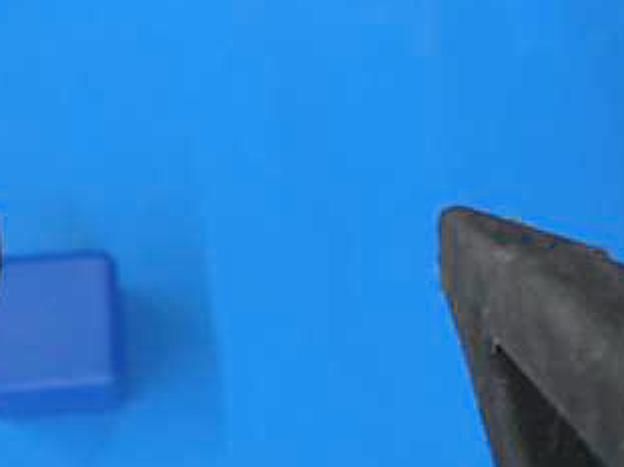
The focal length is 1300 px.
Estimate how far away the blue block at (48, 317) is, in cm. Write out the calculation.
Actual size ≈ 4.7 cm
Endpoints: (45, 257), (54, 411)
Size in pixels = √((54 − 45)² + (411 − 257)²) = 154 px
Distance = focal length × actual size / size in pixels = 1300 × 4.7 / 154 = 39.7 cm
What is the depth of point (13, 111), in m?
0.437
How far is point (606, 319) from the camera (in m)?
0.105
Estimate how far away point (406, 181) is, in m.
0.436
